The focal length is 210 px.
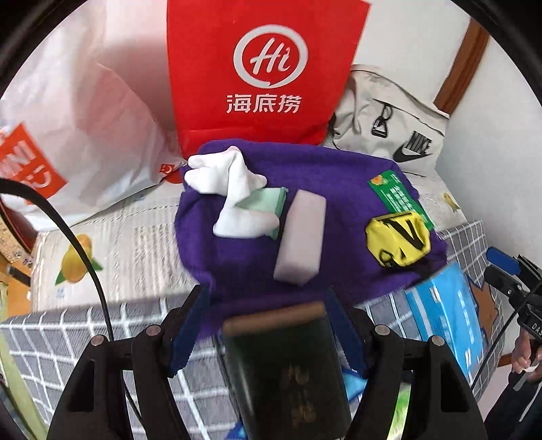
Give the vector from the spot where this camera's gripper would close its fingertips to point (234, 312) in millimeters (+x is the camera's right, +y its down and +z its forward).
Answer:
(-23, 20, 8)

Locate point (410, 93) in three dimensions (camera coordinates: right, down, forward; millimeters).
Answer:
(260, -258, 244)

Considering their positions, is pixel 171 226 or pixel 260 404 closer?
pixel 260 404

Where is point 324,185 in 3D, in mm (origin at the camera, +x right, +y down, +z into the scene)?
(82, -72, 288)

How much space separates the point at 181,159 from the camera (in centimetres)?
27.2

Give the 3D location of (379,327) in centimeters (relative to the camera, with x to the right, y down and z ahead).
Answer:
(4.7, 3.9, 7.2)

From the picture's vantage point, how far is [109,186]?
0.179 metres

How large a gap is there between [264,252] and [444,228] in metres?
0.368

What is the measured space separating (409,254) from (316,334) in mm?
177

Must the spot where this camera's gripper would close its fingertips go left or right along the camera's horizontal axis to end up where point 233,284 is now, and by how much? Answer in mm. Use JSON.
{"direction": "left", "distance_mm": 31}

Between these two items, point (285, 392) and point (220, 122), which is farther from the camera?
point (220, 122)

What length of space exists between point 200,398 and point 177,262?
14.1 centimetres

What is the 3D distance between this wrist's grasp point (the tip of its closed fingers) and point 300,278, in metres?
0.059

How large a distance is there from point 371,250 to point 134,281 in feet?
0.915

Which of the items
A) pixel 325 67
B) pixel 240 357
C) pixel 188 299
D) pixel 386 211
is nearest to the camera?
pixel 188 299

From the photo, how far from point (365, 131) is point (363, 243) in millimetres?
194

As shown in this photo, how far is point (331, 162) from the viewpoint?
11.72 inches

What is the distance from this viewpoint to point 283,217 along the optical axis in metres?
0.247

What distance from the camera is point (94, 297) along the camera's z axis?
162mm

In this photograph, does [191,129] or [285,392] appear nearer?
[285,392]

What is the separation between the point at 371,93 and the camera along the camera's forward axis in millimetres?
253

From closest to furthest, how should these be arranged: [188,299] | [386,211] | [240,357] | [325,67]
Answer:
[188,299], [240,357], [325,67], [386,211]

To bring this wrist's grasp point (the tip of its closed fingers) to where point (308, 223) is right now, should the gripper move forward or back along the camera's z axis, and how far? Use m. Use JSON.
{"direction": "forward", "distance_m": 0.053}

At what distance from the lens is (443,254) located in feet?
0.746

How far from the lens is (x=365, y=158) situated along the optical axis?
0.995 ft

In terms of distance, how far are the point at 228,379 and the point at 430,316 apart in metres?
0.240

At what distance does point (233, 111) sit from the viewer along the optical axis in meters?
0.227
